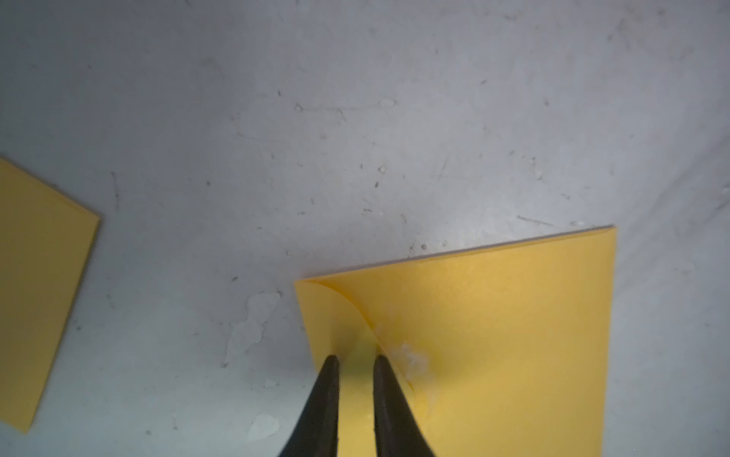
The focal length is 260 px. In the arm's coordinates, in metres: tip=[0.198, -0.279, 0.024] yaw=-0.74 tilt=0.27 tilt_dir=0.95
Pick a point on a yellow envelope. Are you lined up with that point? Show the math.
Yellow envelope: pixel (487, 324)
Spot straight below the gripper: (359, 362)
Error right in the image ≈ 0.047 m
Error up in the image ≈ 0.017 m
Image right, in the arm's axes = (cos(yaw), sin(yaw)) = (cos(-0.74), sin(-0.74)) = (0.738, -0.674)
Image up, in the arm's axes = (-sin(yaw), cos(yaw)) = (0.674, 0.738)
Move = error right × image right + error up × image up = 0.047 × (0.738, -0.674) + 0.017 × (0.674, 0.738) = (0.046, -0.019) m
New position = tip + move = (0.198, -0.279) + (0.046, -0.019) = (0.244, -0.298) m
Distance to move = √(0.046² + (-0.019)²) = 0.050 m
Lined up (within 0.02 m)? 0.050 ≥ 0.02, so no
